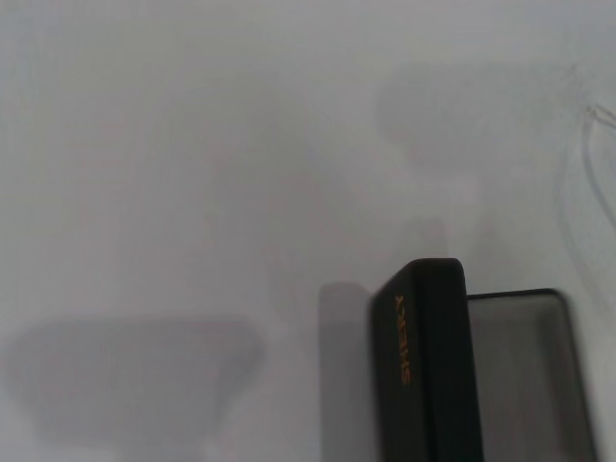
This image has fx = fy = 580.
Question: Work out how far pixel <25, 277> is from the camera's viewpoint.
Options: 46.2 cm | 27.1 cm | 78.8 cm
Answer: 27.1 cm

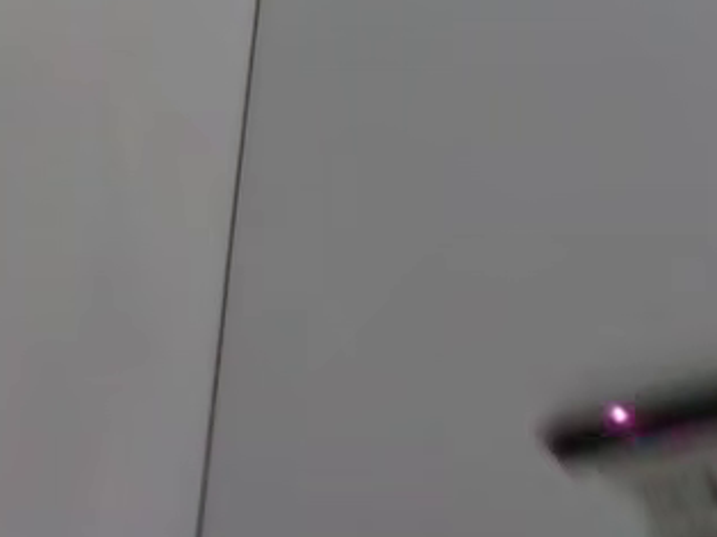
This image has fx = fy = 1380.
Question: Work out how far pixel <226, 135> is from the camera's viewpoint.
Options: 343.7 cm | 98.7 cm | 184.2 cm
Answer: 98.7 cm

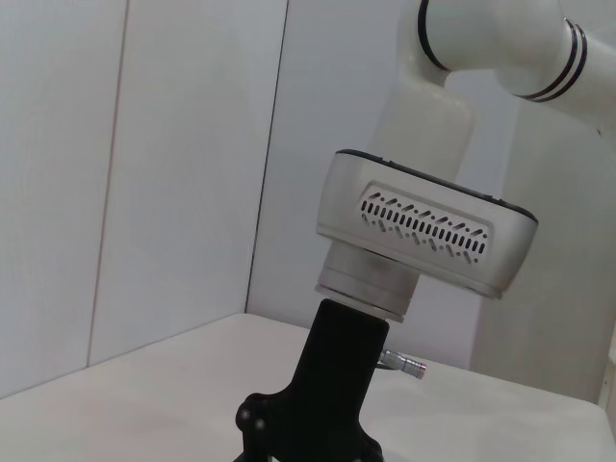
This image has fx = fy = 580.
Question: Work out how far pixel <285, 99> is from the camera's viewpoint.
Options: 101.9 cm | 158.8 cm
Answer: 101.9 cm

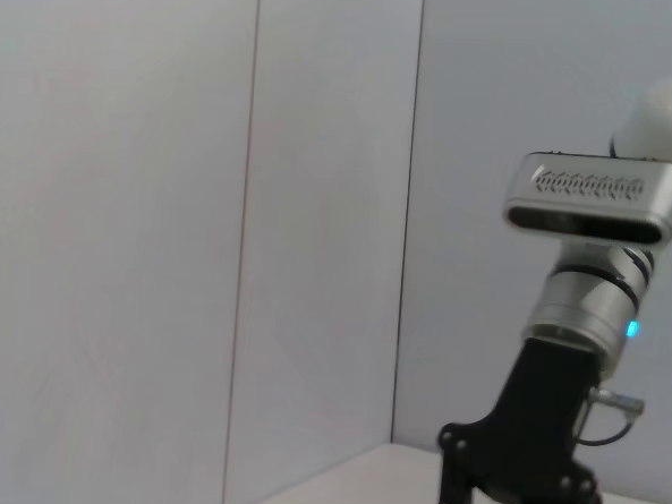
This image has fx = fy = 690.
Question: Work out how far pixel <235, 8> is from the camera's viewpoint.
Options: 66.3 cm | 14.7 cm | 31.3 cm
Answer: 66.3 cm

